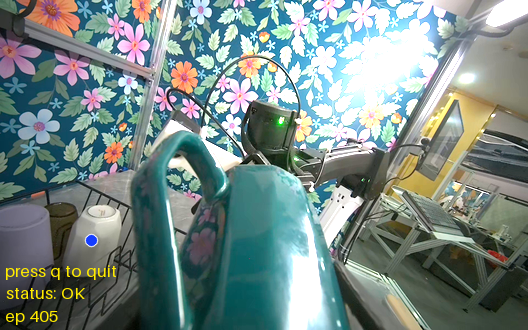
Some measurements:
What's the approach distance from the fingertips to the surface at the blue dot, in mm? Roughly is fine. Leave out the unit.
192
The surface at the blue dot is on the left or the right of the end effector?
left
